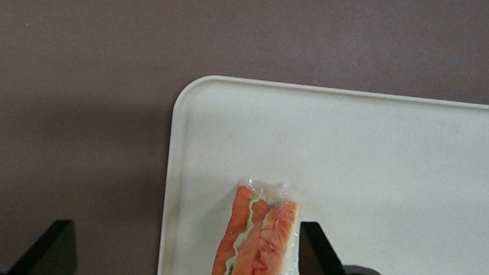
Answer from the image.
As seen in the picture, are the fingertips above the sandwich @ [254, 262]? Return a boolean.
true
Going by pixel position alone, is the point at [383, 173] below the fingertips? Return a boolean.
false
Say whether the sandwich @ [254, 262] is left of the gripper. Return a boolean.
false
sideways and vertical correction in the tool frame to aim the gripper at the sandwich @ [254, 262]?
3.6 cm to the right and 6.5 cm down
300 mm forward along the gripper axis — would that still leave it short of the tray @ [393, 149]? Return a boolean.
false
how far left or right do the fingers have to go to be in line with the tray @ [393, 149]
15.7 cm to the right
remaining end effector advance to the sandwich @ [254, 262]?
7.6 cm
